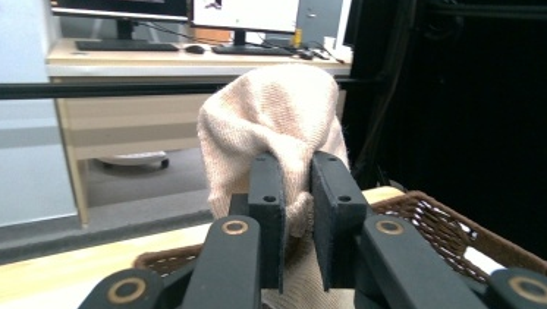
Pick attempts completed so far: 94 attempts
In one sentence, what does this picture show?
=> A black gripper holds up a pale pinkish-beige piece of fabric near a brown basket, with a computer desk in the background.
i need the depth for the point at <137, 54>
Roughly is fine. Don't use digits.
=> one hundred thirty-six centimetres
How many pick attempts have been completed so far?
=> 94 attempts
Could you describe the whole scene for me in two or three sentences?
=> A black two-fingered gripper is pinching a pale pinkish-beige cloth above a light wooden surface, with a brown woven-look basket behind it. In the background there is a desk with monitors, a keyboard and a mouse. The right side of the view is mostly taken up by something black.
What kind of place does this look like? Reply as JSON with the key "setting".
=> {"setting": "an indoor office or lab with desks and computer monitors"}
